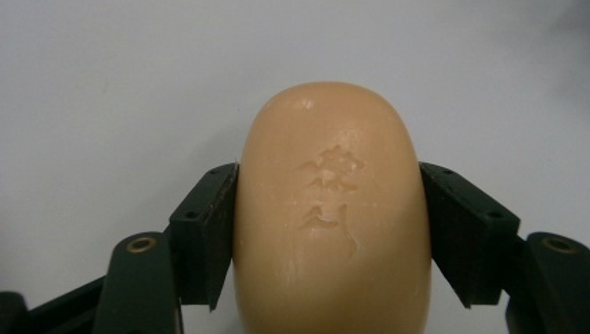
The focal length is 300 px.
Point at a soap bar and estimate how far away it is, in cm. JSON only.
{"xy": [333, 242], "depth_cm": 7.0}
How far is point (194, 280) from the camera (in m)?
0.068
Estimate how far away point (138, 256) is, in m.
0.060
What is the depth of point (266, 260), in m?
0.071
